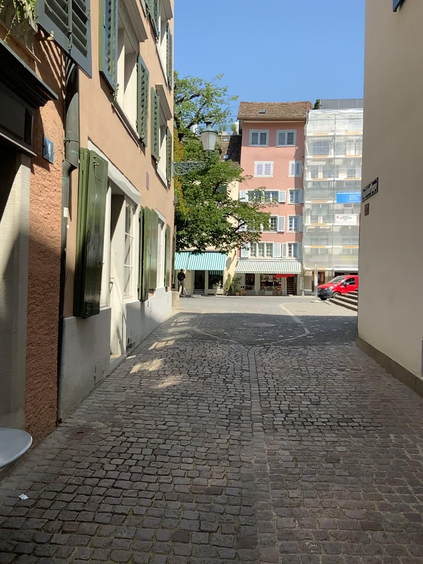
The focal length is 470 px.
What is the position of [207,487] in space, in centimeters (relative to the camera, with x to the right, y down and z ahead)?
(-3, 128, 292)

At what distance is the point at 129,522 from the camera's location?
2506mm

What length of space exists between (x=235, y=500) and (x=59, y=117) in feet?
9.92

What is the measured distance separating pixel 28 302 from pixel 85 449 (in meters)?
1.13

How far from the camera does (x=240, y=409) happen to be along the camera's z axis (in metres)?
4.37

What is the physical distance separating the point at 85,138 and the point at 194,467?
126 inches

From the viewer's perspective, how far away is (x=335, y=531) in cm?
246

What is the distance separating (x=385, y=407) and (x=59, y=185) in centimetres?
352

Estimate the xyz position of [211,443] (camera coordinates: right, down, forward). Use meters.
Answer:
(-0.01, 1.24, 3.60)

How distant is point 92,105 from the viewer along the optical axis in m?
4.97

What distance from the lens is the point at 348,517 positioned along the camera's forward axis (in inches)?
102

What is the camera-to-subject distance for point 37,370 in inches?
136

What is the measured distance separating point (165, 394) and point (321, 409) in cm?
155

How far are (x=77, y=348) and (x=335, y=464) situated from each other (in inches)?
101

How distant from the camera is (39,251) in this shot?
343 centimetres

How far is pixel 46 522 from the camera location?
2.47 meters

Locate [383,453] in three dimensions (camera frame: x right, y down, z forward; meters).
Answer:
(1.24, 1.26, 3.41)

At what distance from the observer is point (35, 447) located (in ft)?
11.1
